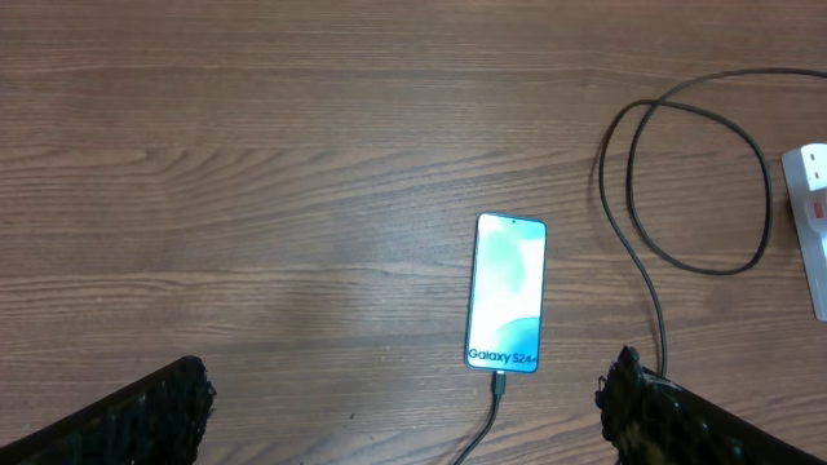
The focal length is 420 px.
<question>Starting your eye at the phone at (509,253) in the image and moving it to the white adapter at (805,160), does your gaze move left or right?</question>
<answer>Right.</answer>
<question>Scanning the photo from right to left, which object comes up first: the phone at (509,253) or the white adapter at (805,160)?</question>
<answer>The white adapter.</answer>
